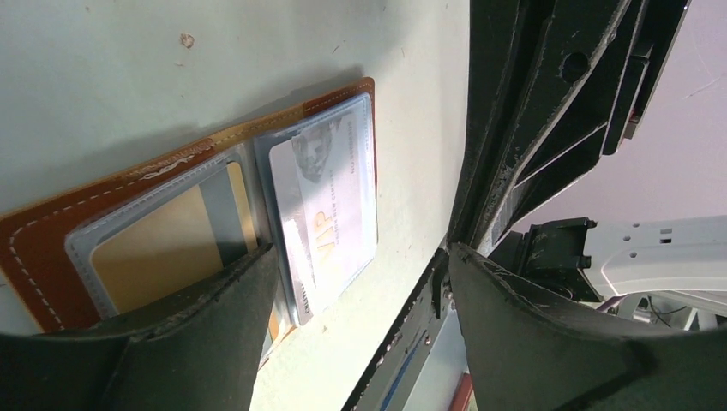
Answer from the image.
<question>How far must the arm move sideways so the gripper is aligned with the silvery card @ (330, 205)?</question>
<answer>left: 0.6 in</answer>
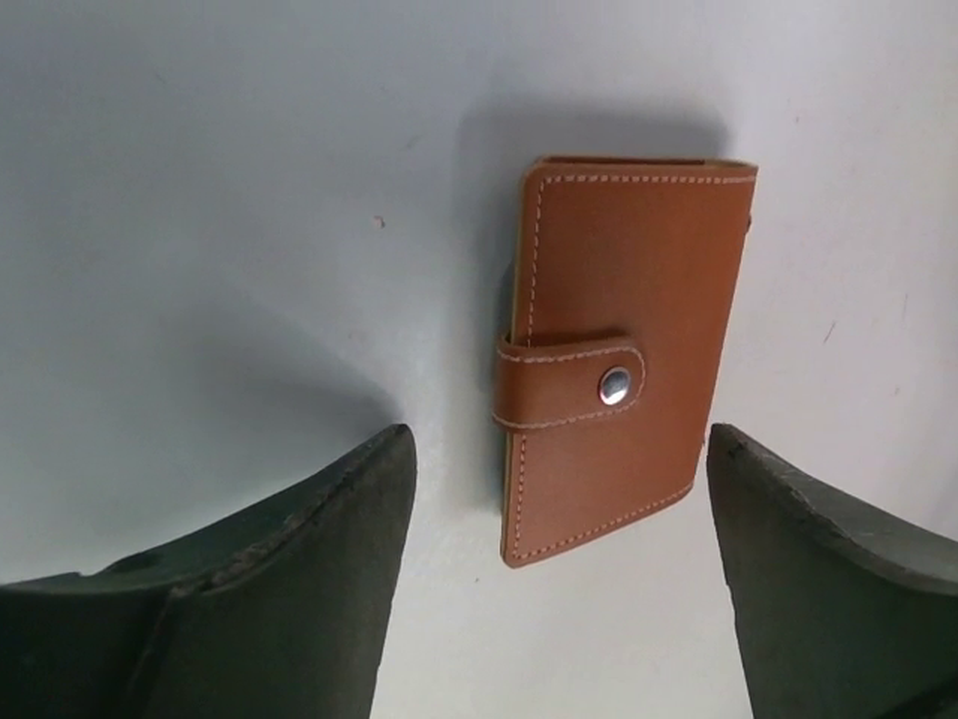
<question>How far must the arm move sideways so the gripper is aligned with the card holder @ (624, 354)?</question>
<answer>right: 0.6 in</answer>
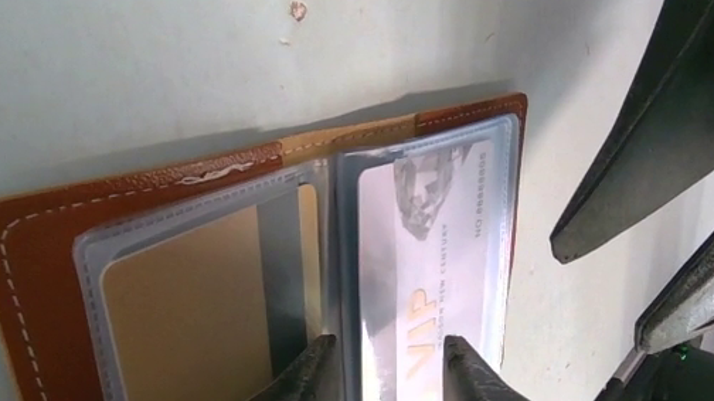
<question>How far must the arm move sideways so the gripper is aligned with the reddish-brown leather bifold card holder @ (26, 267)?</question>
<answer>left: 2.2 in</answer>
